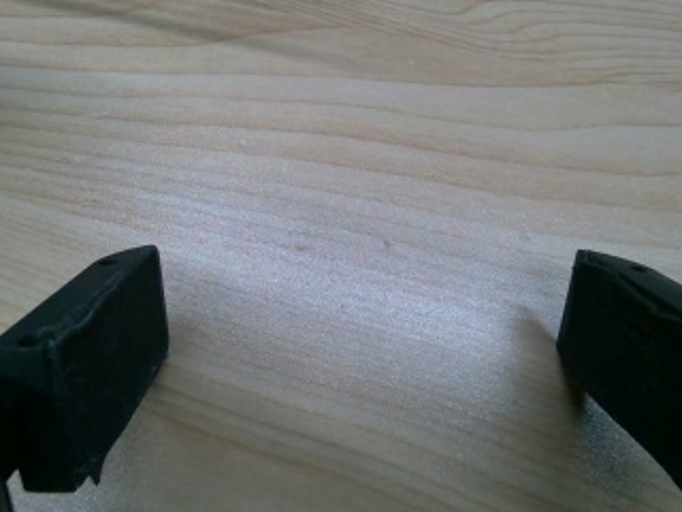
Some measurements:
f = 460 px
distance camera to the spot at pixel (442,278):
0.11 metres
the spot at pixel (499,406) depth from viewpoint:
0.09 metres
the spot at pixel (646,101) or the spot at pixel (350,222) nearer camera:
the spot at pixel (350,222)
